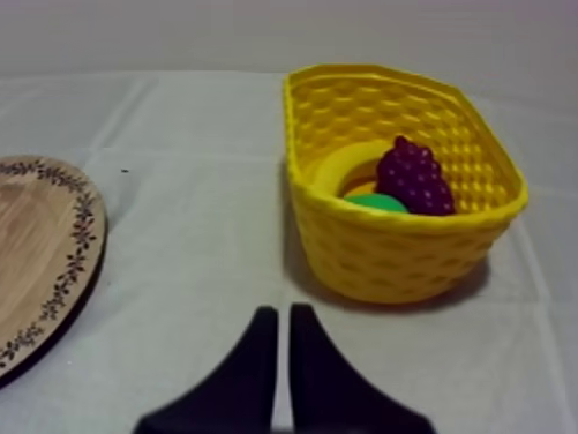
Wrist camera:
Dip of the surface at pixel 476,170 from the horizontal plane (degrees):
77
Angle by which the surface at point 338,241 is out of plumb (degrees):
8
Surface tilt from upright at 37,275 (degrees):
83
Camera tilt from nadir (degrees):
47
